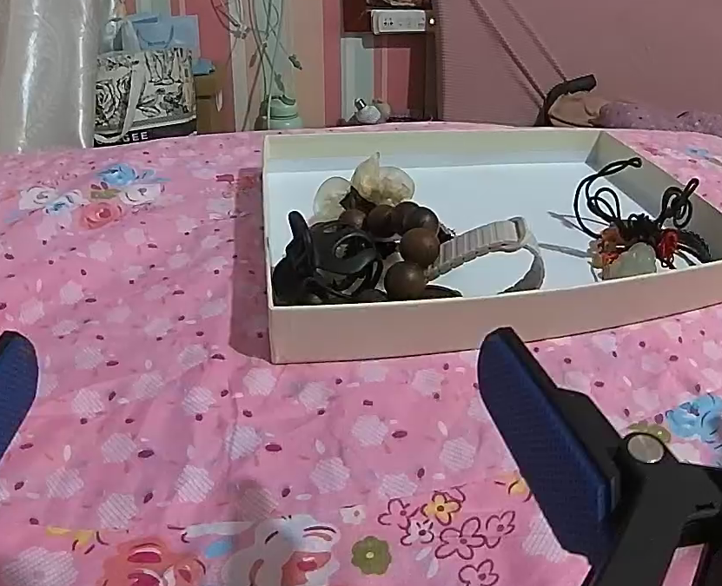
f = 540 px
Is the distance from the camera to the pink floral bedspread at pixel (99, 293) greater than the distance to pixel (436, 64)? no
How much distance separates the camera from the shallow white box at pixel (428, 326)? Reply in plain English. The depth is 254 mm.
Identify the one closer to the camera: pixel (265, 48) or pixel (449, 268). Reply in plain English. It's pixel (449, 268).
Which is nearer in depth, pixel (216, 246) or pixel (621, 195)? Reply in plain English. Pixel (216, 246) is nearer.
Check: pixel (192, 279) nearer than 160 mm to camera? no
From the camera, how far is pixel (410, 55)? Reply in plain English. Looks like 1336 mm.
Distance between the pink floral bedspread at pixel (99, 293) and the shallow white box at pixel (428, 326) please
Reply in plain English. 185 mm or so.
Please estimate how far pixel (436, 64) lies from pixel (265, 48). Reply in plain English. 444 mm
